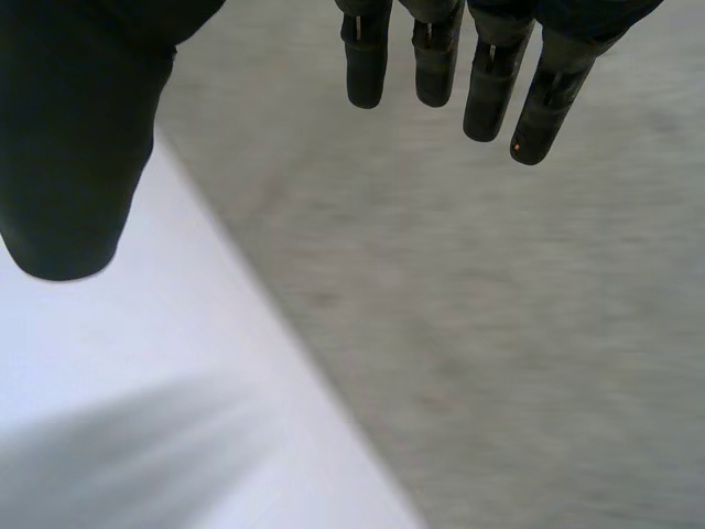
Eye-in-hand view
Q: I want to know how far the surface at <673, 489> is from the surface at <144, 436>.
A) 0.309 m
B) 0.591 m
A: B)
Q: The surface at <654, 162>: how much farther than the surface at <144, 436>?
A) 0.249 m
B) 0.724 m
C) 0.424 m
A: A)
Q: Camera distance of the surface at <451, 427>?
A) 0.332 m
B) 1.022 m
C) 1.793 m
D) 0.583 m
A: D)
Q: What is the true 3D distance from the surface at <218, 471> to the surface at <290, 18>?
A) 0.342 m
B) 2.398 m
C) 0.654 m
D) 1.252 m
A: C)
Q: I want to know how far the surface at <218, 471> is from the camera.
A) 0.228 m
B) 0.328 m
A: B)
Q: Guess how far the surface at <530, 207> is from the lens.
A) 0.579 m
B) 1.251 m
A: A)
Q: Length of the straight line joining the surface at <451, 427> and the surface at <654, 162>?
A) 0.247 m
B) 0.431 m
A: B)
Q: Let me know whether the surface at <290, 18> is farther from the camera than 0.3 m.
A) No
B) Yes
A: B)
